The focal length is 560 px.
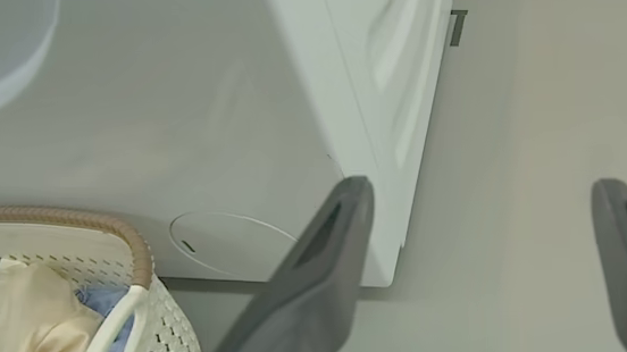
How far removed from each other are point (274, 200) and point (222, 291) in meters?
0.18

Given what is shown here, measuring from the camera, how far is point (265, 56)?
11.45 inches

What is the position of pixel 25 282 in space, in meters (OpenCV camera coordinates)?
(-0.204, 0.076, 0.472)

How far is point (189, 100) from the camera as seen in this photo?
0.33 metres

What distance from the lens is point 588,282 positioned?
443 millimetres

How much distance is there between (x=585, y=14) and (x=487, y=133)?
24.9 cm

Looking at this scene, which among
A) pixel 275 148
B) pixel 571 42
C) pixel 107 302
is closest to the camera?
pixel 275 148

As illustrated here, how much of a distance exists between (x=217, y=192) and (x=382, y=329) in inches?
7.23

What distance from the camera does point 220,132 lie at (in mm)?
349

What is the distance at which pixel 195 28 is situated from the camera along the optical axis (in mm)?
289

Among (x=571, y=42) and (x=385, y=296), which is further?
(x=571, y=42)

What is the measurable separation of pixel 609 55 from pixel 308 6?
0.47 meters

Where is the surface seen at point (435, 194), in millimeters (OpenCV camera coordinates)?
(119, 19, 549)

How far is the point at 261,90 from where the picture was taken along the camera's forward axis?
12.28 inches

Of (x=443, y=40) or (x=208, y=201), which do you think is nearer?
(x=208, y=201)

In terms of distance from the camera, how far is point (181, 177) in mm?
398

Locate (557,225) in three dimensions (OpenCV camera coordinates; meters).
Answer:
(0.222, 0.048, 0.486)

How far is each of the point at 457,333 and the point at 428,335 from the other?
0.93 inches

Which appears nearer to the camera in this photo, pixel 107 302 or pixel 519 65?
pixel 107 302

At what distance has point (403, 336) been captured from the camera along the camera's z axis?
0.47m

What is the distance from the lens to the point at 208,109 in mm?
335

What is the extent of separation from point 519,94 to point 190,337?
409 millimetres

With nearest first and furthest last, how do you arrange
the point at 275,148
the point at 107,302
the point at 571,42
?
the point at 275,148 < the point at 107,302 < the point at 571,42
